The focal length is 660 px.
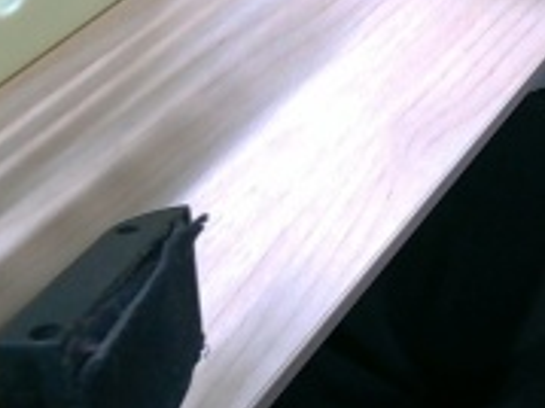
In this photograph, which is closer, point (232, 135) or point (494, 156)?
point (232, 135)

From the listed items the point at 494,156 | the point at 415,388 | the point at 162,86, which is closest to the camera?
the point at 162,86

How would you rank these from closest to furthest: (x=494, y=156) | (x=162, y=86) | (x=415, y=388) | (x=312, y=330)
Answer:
1. (x=312, y=330)
2. (x=162, y=86)
3. (x=415, y=388)
4. (x=494, y=156)

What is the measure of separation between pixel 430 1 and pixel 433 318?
13.4cm

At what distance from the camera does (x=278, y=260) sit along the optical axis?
13.1cm

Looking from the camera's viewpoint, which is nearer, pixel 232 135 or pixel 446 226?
pixel 232 135

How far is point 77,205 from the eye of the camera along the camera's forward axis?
5.35 inches

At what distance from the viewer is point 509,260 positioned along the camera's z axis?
0.254m

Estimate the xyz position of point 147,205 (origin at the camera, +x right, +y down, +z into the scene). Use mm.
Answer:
(-24, 0, 136)

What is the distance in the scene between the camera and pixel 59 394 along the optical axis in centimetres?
6.6

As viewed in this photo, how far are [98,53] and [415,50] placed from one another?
0.072 metres

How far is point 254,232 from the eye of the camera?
134 mm

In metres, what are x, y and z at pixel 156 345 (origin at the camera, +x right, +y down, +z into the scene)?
(-0.013, 0.017, 0.082)

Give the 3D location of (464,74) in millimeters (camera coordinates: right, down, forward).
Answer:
(46, -31, 154)

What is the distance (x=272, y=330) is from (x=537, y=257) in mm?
165

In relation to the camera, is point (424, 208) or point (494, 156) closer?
point (424, 208)

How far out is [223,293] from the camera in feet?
0.420

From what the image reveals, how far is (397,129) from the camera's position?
146mm

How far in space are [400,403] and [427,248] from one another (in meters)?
0.062

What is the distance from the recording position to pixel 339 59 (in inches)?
6.09

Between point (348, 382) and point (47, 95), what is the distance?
0.150 metres

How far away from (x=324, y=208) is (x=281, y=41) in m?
0.045

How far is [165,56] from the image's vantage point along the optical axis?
154 mm
